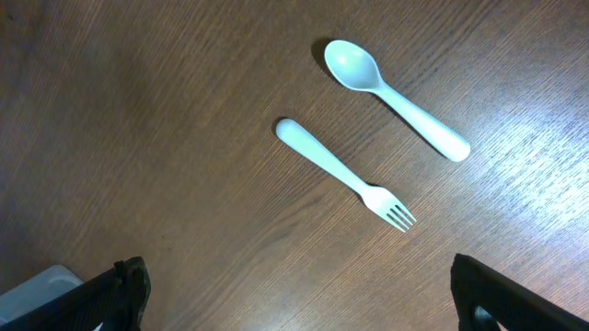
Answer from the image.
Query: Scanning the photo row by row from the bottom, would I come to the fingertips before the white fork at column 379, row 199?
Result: yes
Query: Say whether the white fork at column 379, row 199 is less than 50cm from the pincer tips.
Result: yes
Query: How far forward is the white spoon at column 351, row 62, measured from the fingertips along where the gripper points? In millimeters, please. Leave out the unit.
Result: 199
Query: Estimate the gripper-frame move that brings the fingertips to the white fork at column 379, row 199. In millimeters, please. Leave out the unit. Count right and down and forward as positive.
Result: [85, 81, 180]
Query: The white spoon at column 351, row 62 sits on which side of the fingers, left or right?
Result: right
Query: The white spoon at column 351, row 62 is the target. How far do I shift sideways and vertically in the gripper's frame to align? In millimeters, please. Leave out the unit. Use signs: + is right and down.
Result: [50, -44]
